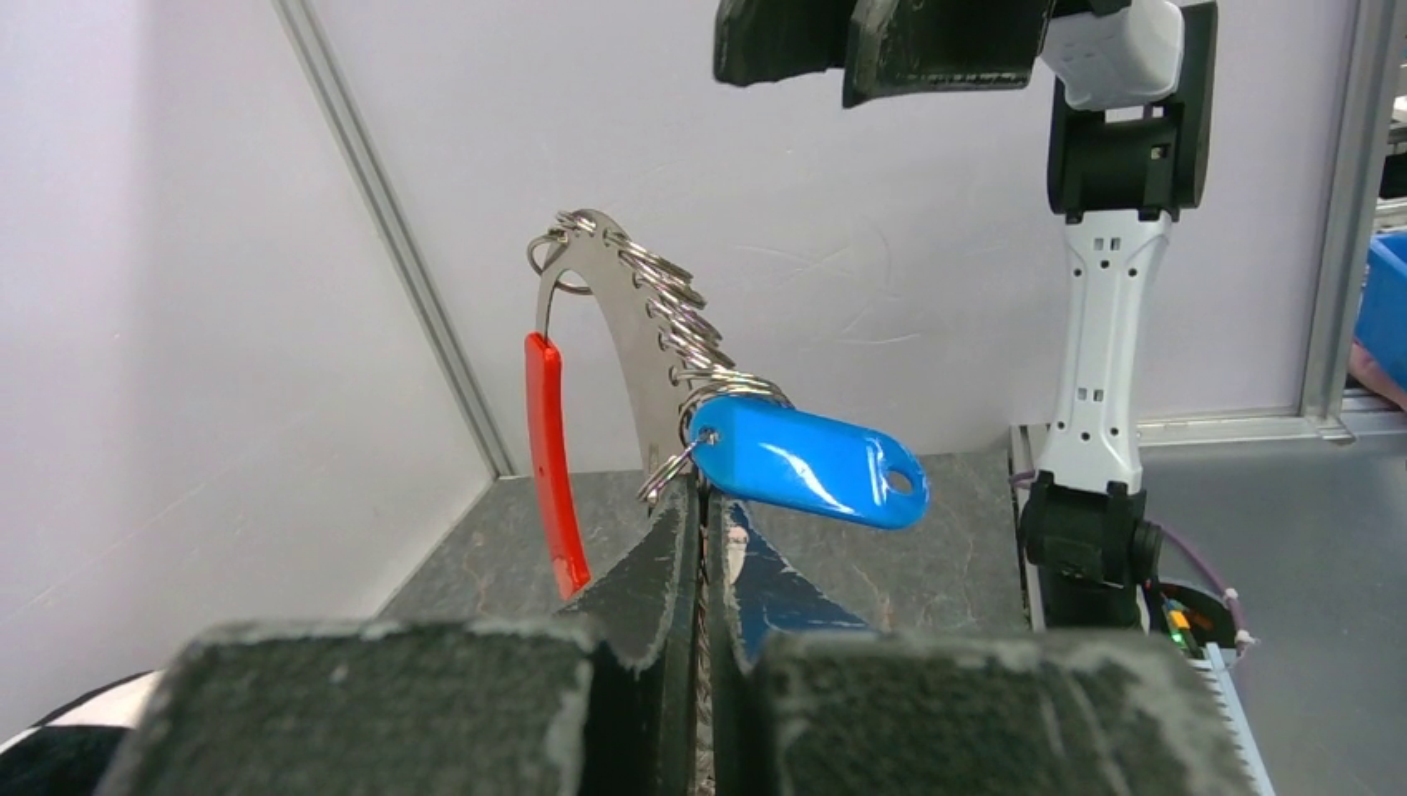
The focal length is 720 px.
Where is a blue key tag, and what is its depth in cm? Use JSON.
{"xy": [783, 456], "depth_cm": 12.3}
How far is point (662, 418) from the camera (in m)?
0.15
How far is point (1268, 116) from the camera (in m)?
0.63
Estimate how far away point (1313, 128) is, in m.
0.63
